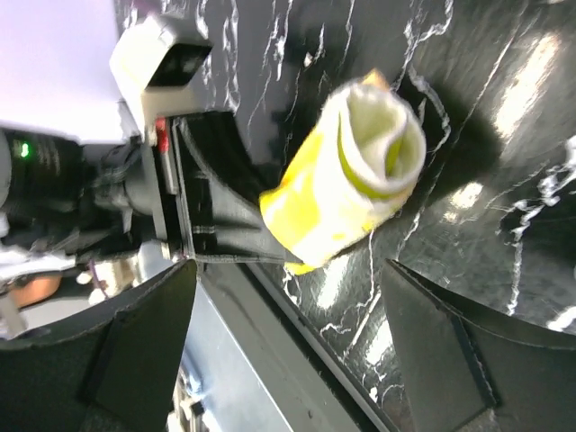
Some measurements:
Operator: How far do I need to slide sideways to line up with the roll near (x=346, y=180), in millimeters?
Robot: 25mm right
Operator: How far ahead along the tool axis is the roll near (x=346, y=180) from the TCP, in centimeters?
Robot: 2.4cm
